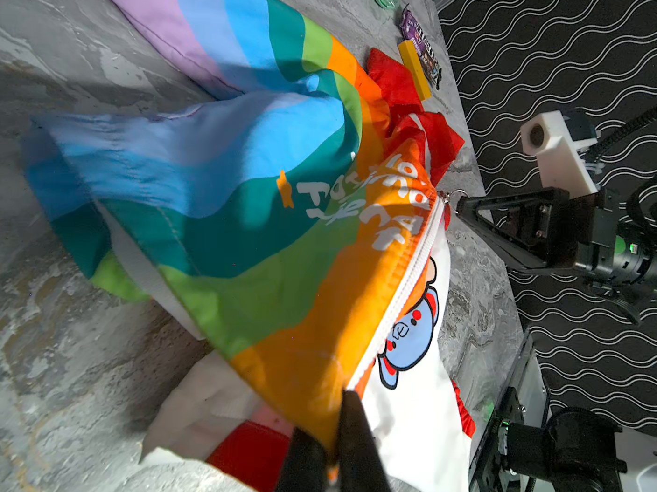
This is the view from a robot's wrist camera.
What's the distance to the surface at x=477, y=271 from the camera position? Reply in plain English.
From the lens, the surface at x=477, y=271 is about 22.2 inches away.
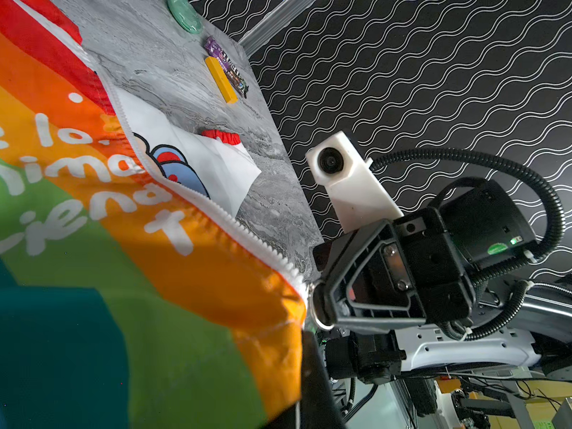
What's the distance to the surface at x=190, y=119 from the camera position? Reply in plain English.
From the lens, the surface at x=190, y=119 is about 15.8 inches away.
